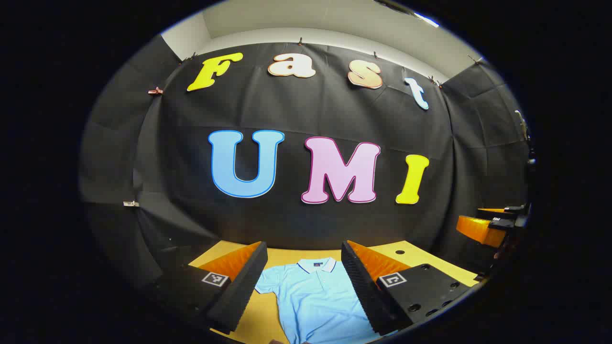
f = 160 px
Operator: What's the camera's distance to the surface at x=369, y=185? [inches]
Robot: That's 26.1 in.
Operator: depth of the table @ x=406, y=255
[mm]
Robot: Estimated at 577 mm.
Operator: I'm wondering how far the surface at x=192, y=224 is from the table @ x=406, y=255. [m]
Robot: They're about 1.128 m apart.
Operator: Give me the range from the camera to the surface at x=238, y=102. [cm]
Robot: The depth is 56.7 cm.
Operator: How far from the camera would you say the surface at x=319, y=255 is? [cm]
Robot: 67.4 cm, roughly.
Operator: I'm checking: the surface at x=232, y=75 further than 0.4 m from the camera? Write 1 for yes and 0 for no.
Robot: 1
